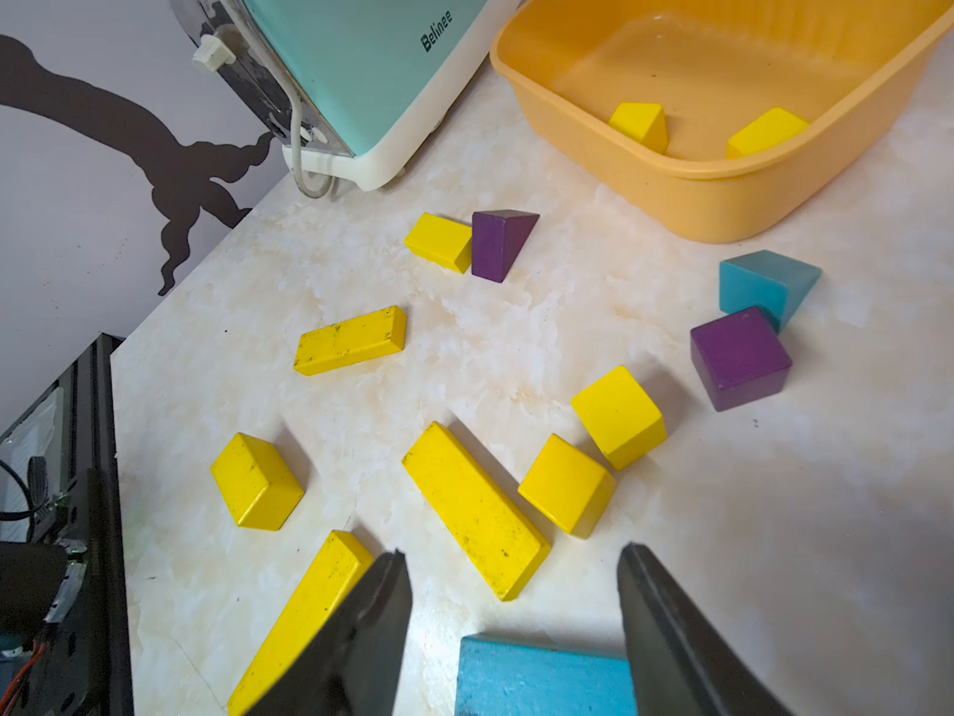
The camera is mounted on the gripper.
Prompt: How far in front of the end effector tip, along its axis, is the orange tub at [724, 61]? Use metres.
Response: About 0.272 metres, forward only.

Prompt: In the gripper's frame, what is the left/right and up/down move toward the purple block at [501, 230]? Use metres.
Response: It's 0.010 metres to the left and 0.033 metres up.

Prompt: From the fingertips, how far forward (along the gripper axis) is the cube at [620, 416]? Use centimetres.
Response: 8.3 centimetres in the pointing direction.

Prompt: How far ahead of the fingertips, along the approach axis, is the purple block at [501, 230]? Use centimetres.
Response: Approximately 20.6 centimetres.

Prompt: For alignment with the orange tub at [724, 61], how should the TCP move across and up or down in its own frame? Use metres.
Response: In the tool frame, pointing the fingers straight at the orange tub at [724, 61] calls for a shift of 0.146 metres to the right and 0.128 metres up.

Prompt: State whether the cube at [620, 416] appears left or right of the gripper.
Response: Should be right.

